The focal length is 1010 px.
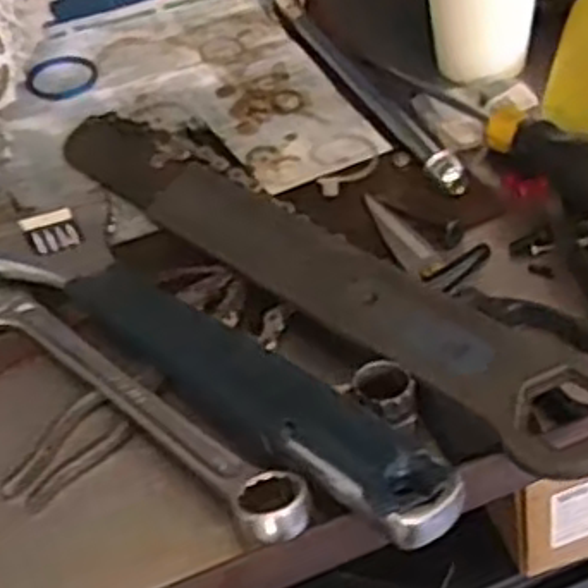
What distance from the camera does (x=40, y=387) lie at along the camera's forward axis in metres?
0.42

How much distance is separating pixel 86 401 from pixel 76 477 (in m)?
0.03

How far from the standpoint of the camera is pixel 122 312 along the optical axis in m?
0.44

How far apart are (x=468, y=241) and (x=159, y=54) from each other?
0.24 m

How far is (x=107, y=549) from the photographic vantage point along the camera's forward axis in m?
0.36

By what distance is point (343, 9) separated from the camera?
69.7cm

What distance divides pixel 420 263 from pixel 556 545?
0.15m

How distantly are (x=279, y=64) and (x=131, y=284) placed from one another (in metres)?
0.21

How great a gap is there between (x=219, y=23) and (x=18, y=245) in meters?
0.24

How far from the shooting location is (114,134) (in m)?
0.55

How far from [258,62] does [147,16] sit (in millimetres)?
89

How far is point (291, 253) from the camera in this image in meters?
0.44

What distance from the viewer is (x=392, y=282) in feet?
1.33

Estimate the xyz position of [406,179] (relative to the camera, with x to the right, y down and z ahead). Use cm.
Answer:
(5.7, -5.7, 50.7)

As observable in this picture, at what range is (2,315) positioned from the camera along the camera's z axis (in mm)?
453

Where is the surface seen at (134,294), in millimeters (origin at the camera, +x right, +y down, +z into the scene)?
(-68, 1, 439)

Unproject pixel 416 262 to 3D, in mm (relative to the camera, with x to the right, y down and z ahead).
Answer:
(56, -14, 458)

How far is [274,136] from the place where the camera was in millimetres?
555
